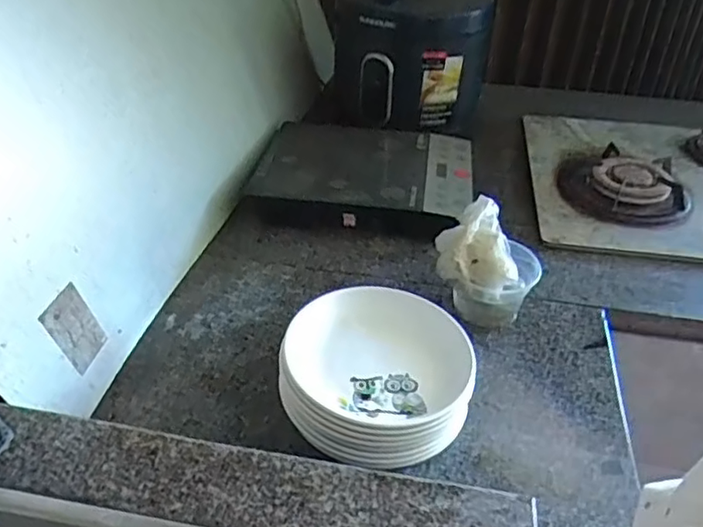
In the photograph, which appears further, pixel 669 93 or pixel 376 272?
pixel 669 93

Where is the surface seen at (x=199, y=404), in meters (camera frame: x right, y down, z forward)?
(-0.177, 0.164, 0.701)

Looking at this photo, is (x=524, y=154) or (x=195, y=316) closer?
(x=195, y=316)

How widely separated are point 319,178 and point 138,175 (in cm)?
29.3

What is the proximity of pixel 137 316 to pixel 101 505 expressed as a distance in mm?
334

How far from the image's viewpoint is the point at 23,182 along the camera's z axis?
0.629 m

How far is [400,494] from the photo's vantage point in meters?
0.493

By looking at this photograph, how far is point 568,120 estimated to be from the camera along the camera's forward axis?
4.279 ft

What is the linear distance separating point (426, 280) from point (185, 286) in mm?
354

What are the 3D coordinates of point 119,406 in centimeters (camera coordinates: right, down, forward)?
(-26.8, 16.5, 69.8)

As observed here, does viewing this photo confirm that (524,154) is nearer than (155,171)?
No

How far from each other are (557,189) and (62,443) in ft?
2.831

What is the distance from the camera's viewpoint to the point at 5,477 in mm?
500

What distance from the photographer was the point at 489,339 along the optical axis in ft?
2.598

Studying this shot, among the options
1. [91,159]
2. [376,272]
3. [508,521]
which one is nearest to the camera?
[508,521]

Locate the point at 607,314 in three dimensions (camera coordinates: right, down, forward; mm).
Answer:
(361, 71, 850)

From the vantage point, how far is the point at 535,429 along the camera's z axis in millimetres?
684

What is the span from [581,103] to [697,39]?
0.830ft

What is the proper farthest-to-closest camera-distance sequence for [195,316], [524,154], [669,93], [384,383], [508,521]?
1. [669,93]
2. [524,154]
3. [195,316]
4. [384,383]
5. [508,521]

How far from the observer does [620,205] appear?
1.014m

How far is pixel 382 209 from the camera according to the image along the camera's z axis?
94.2cm

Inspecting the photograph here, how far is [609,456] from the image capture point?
25.77 inches

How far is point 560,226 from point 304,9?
0.857 metres
